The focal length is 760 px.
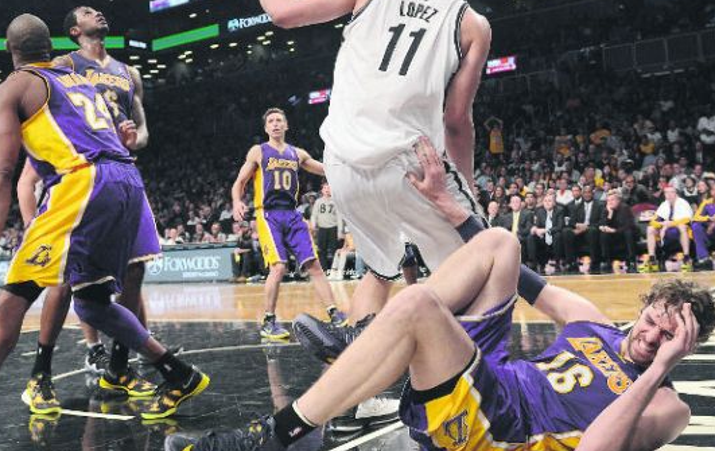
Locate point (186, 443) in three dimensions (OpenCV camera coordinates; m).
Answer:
(-0.53, 0.68, 2.35)

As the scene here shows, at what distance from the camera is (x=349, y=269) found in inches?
563

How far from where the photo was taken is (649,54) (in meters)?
21.5

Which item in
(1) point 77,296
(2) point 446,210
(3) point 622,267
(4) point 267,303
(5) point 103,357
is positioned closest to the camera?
(2) point 446,210

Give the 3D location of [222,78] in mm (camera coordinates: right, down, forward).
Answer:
(-5470, -5966, 30328)

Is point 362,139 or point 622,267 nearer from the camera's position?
point 362,139

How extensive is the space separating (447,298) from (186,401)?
1.93 metres

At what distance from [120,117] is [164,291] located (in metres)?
9.07

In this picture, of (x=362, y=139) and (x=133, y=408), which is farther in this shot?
(x=133, y=408)

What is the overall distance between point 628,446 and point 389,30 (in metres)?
1.77

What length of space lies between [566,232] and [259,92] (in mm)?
18901

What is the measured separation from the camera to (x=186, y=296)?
1147 cm

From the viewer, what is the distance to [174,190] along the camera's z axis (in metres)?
25.8

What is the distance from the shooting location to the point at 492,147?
1926 cm

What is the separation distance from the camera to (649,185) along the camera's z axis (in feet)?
46.7

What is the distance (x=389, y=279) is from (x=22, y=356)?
150 inches

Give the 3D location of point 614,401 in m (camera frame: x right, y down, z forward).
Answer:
(0.79, 0.54, 2.40)

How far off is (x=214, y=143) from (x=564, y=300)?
86.8 ft

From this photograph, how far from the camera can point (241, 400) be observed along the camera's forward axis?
12.6ft

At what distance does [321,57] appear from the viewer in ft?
92.1

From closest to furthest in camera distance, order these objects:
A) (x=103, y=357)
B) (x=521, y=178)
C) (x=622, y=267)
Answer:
(x=103, y=357)
(x=622, y=267)
(x=521, y=178)

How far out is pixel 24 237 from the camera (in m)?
3.37

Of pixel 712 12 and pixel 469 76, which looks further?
pixel 712 12
